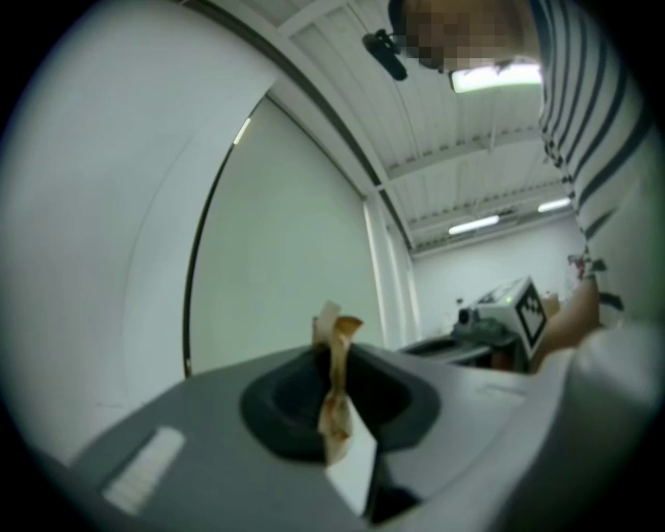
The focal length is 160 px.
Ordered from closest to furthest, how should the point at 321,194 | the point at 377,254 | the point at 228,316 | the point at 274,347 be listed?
the point at 228,316 → the point at 274,347 → the point at 321,194 → the point at 377,254

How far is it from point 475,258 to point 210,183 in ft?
16.812

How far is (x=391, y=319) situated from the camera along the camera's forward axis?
1450mm

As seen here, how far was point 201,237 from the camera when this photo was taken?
0.353 meters

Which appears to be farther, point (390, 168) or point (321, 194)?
point (390, 168)

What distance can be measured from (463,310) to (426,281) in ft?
14.678

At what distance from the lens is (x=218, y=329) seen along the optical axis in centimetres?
33.9

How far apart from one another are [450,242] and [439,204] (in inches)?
64.17

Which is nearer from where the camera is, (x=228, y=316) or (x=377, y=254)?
(x=228, y=316)

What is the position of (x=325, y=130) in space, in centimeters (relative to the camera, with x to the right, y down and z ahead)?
(-6.6, -115.8, 108.6)

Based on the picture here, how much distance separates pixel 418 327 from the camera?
2494 mm

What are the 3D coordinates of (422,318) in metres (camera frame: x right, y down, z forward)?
(2.377, 1.392, 3.770)

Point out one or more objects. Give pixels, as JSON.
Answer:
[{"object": "toothbrush", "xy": [334, 379]}]

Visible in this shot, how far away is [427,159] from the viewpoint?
1.557 m

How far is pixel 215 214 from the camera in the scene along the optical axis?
40.0cm

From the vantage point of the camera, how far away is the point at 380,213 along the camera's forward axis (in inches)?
70.60

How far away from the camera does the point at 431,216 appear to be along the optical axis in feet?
9.456

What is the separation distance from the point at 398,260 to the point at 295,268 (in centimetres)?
219.4
